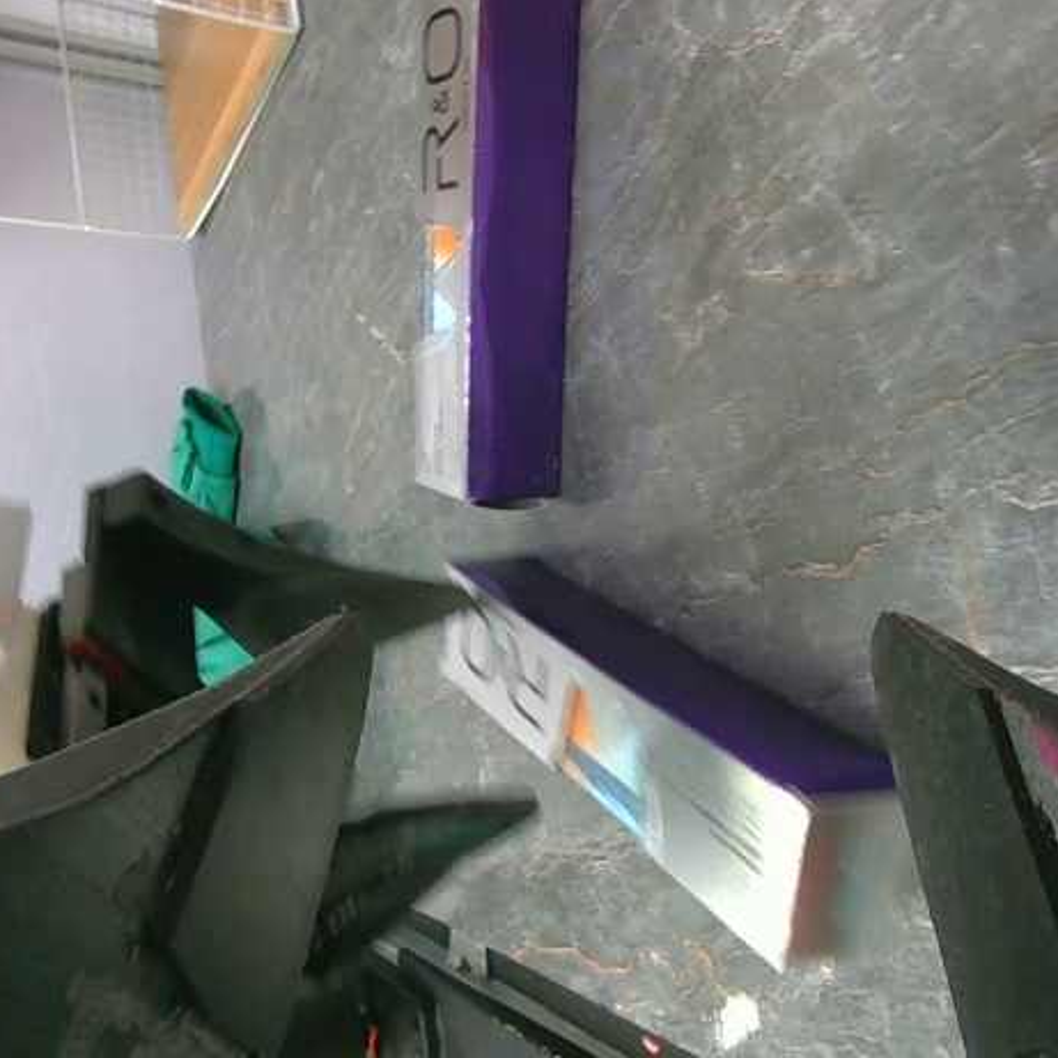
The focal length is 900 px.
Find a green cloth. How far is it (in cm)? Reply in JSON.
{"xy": [209, 437], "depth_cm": 69.8}
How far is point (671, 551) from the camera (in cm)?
30.1
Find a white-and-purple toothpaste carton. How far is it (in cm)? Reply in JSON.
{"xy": [501, 30], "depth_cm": 29.7}
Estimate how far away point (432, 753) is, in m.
0.465
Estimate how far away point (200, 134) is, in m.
0.672
